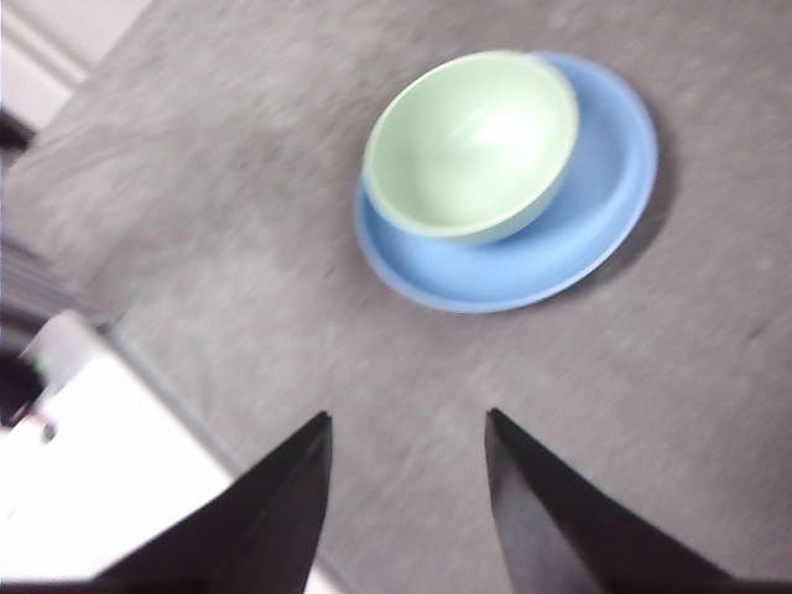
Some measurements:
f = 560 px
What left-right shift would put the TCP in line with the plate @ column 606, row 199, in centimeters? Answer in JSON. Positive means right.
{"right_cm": 12.7}
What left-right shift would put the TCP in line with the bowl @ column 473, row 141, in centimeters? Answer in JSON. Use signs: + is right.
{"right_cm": 4.9}
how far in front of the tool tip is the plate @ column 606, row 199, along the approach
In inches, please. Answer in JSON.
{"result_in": 9.8}
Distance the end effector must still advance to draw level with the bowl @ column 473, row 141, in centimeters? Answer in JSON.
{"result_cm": 31.6}
